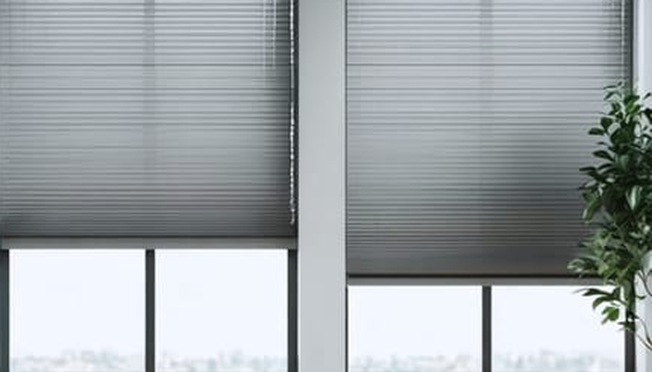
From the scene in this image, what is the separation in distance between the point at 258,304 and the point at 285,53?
4.38ft

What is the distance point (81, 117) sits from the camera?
24.3 ft

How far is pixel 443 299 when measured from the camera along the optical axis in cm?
762

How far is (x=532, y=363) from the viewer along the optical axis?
7673 millimetres

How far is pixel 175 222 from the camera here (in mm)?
7418

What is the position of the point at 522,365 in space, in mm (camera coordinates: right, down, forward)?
(1041, 954, 7663)

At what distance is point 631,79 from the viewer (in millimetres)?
7709

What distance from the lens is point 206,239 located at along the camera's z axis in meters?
7.43

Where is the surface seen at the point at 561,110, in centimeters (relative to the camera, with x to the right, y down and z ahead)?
(123, -40, 765)

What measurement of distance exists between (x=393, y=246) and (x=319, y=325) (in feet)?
1.87

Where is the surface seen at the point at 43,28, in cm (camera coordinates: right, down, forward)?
(-149, -83, 742)

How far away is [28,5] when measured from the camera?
24.3 feet

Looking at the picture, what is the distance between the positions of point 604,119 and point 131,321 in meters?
2.64

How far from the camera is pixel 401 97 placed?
757 cm

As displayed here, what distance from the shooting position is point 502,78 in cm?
763

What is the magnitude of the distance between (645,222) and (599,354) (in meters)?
0.91

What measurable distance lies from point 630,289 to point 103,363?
2735 mm

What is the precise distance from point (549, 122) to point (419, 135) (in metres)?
0.69
